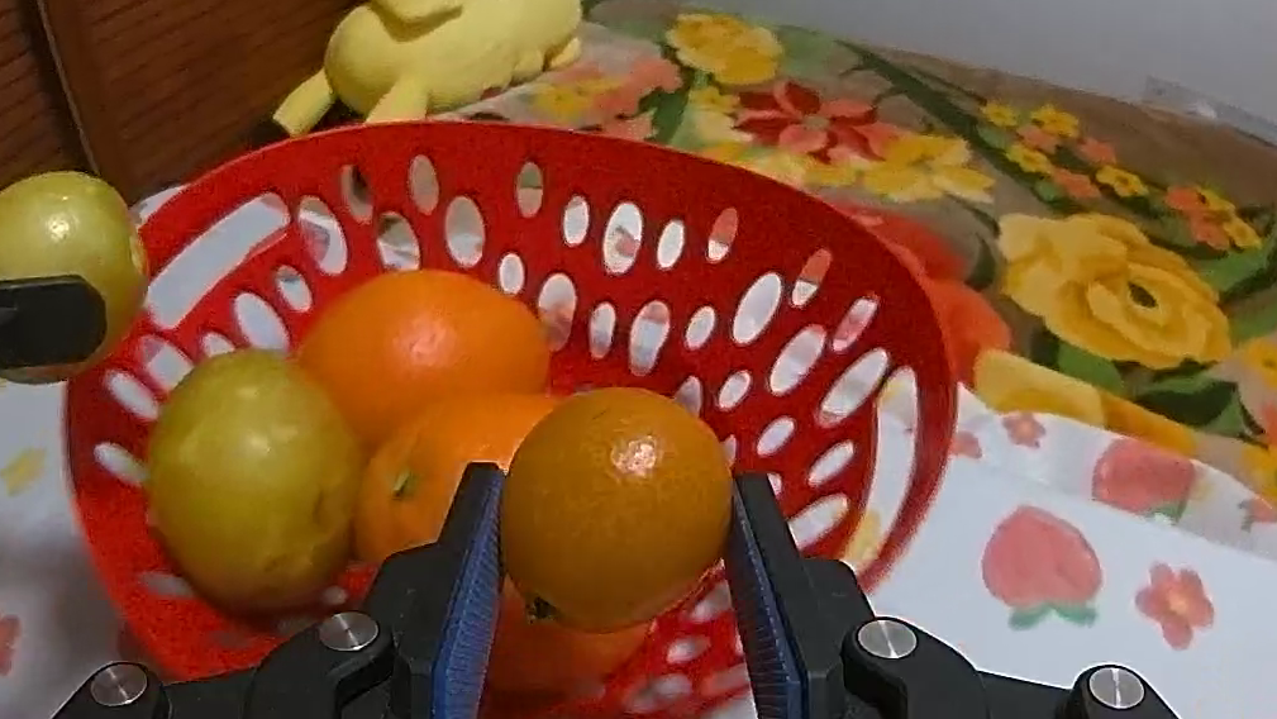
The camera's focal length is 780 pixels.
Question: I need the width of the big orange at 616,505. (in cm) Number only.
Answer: 3.3

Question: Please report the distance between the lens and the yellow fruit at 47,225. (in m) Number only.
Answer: 0.130

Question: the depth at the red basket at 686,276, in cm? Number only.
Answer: 28.6

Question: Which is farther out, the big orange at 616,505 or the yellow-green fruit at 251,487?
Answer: yellow-green fruit

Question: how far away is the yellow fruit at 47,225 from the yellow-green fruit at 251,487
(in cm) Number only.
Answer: 7.6

